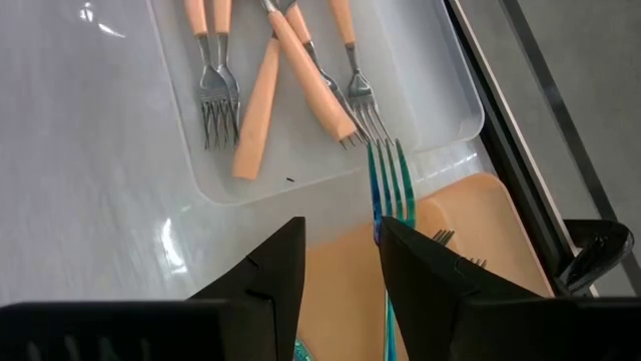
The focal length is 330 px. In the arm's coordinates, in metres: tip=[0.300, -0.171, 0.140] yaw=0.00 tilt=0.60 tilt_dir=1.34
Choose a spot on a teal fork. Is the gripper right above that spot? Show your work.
Teal fork: at (386, 155)
Where the gripper would land: (305, 246)
Gap right in the picture ≈ 0.040 m
Gap up in the picture ≈ 0.052 m
Picture right, in the arm's axes = (cos(yaw), sin(yaw)) = (cos(0.00), sin(0.00)) = (1.000, 0.000)
Picture up, in the arm's axes = (-sin(yaw), cos(yaw)) = (0.000, 1.000)
Move = gap right × picture right + gap up × picture up = 0.040 × (1.000, 0.000) + 0.052 × (0.000, 1.000) = (0.040, 0.052) m
New position = tip + move = (0.300, -0.171) + (0.040, 0.052) = (0.340, -0.119) m
Length of the move = √(0.040² + 0.052²) = 0.066 m
Lined up (within 0.02 m)? 0.066 ≥ 0.02, so no
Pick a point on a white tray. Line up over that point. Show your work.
White tray: at (415, 69)
Where the gripper would land: (305, 246)
Gap right in the picture ≈ 0.089 m
Gap up in the picture ≈ 0.145 m
Picture right, in the arm's axes = (cos(yaw), sin(yaw)) = (cos(0.00), sin(0.00)) = (1.000, 0.000)
Picture up, in the arm's axes = (-sin(yaw), cos(yaw)) = (0.000, 1.000)
Move = gap right × picture right + gap up × picture up = 0.089 × (1.000, 0.000) + 0.145 × (0.000, 1.000) = (0.089, 0.145) m
New position = tip + move = (0.300, -0.171) + (0.089, 0.145) = (0.389, -0.026) m
Length of the move = √(0.089² + 0.145²) = 0.170 m
Lined up before the move (within 0.02 m)? 0.170 ≥ 0.02, so no
